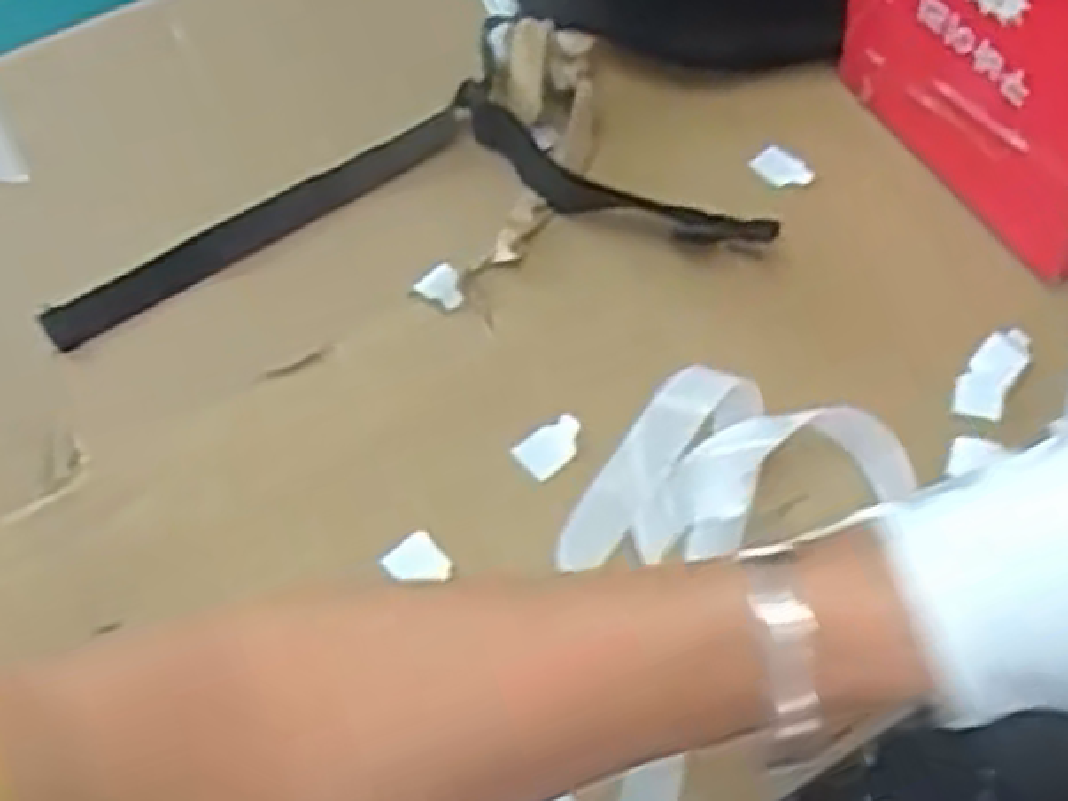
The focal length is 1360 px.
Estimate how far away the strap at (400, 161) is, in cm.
59.9
